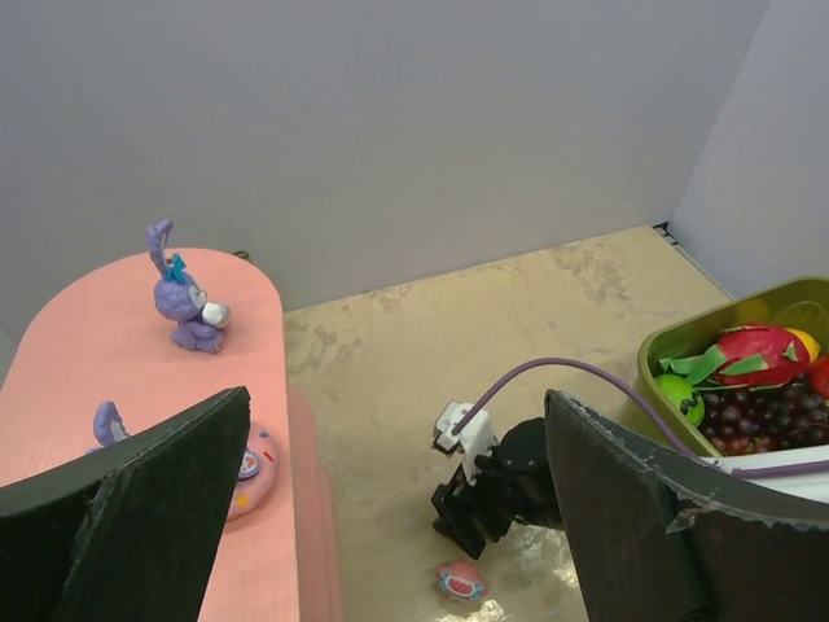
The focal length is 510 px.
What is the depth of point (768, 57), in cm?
79.1
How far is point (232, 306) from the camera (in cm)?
38.5
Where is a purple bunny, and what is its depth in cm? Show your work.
Pixel: (183, 303)
Edge pixels: (146, 242), (218, 352)
Span in the image = sqrt((218 - 146)**2 + (352 - 242)**2) = 131 px
Physical span ~ 8.6 cm
Depth = focal length * physical span / span in the image = 510 * 8.6 / 131 = 33.5 cm
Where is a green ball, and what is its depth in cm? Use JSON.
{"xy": [680, 394], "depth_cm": 60.5}
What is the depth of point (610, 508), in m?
0.097
